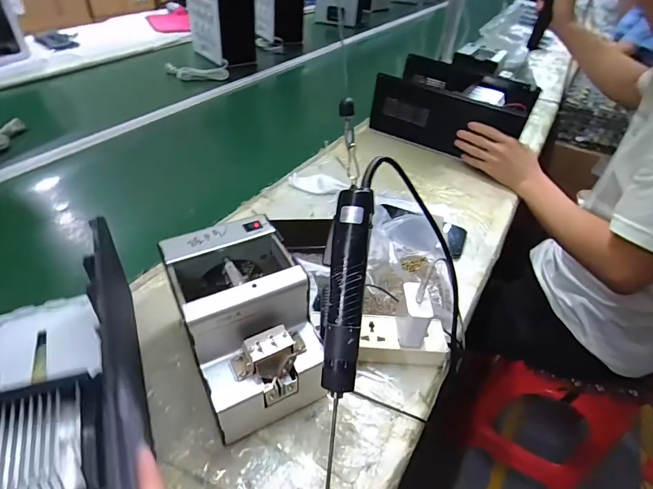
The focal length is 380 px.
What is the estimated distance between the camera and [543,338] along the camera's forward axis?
823mm

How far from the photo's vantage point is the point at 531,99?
0.901m

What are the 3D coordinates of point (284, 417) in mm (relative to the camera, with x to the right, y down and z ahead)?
(-46, 190, 421)

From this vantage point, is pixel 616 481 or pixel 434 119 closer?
pixel 434 119

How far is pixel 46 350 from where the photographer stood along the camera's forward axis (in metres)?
0.449

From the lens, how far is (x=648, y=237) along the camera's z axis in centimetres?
52.2

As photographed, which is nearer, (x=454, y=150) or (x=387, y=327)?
(x=387, y=327)

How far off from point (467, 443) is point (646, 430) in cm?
54.2

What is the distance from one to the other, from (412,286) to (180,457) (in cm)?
30.6

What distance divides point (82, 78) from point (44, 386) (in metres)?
1.107

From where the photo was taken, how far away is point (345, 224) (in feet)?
1.249

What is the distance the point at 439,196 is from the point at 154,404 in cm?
60.3

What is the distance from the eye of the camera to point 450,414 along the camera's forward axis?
1.036 metres

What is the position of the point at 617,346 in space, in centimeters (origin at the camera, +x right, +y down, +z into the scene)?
(54.2, 19.1, 72.3)

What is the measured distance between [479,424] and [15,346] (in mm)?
1030

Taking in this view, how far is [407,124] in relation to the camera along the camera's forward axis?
0.881m

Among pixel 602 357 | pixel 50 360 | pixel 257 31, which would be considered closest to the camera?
pixel 50 360

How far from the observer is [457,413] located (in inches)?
40.60

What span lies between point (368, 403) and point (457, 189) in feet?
1.627

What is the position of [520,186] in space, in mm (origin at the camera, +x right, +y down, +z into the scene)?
(378, -114, 756)

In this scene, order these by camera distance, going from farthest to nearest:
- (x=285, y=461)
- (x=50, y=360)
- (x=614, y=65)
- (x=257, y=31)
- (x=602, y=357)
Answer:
(x=257, y=31), (x=614, y=65), (x=602, y=357), (x=50, y=360), (x=285, y=461)

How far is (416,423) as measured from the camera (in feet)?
1.407

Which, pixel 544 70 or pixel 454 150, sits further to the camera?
pixel 544 70
